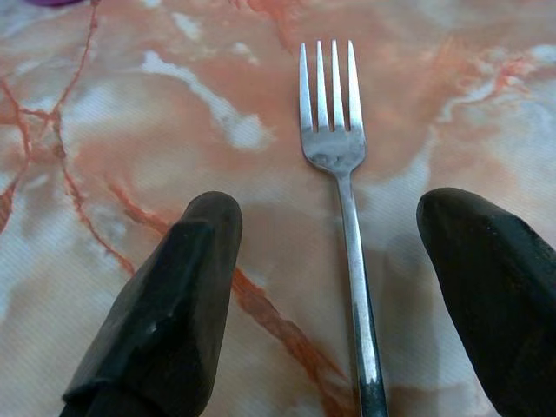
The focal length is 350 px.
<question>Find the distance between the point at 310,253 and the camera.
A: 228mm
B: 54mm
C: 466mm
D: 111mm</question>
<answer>D</answer>
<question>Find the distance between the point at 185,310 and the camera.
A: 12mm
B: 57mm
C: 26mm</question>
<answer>B</answer>
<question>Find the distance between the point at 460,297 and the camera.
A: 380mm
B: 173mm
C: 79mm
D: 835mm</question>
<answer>C</answer>
